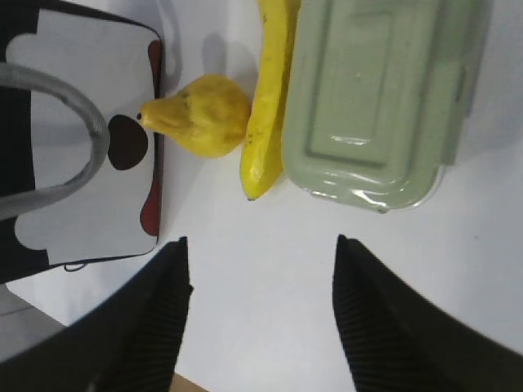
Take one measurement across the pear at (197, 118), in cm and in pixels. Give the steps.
Actual size ≈ 6.2 cm
Edge pixels: (184, 88), (215, 157)
Apparent size = √((215 − 184)² + (157 − 88)²) = 76 px
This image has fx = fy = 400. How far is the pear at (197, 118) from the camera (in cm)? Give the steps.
Depth = focal length × actual size / apparent size = 400 × 6.2 / 76 = 32.6 cm
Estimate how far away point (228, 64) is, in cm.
37.2
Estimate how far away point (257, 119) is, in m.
0.307
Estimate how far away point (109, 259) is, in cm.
41.2
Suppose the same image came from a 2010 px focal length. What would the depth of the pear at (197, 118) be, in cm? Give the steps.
Depth = focal length × actual size / apparent size = 2010 × 6.2 / 76 = 164.0 cm
